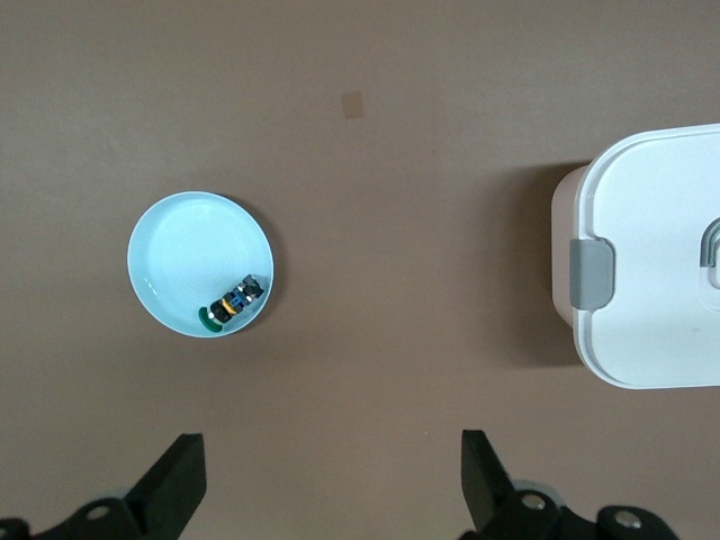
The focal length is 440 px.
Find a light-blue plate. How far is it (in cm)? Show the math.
Pixel: (181, 253)
Edges: (146, 210), (254, 319)
Span in pixels = sqrt((254 - 146)^2 + (319 - 210)^2) = 153 px
Physical span ≈ 18.8 cm
Depth = focal length * physical span / span in pixels = 440 * 18.8 / 153 = 54.1 cm
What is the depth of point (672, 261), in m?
0.390
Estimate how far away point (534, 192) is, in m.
0.524
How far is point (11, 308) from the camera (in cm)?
58.1
